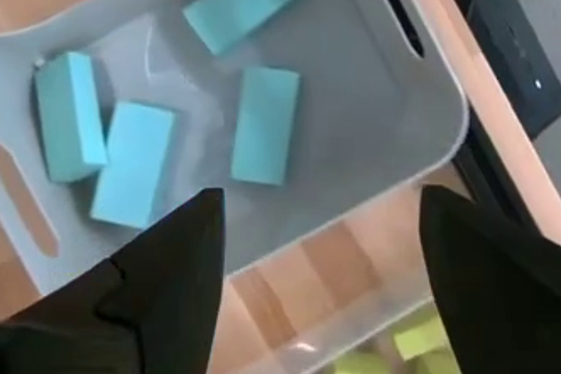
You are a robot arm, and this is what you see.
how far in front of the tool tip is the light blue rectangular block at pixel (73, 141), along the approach 0.148 m ahead.
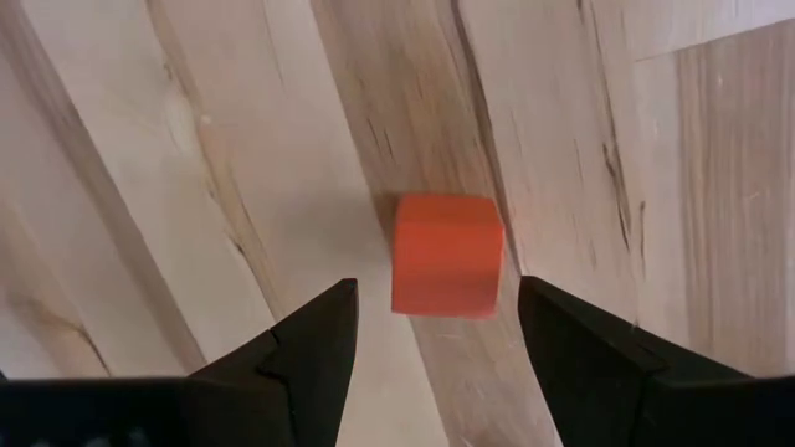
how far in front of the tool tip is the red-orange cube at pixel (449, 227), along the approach 0.006 m ahead.
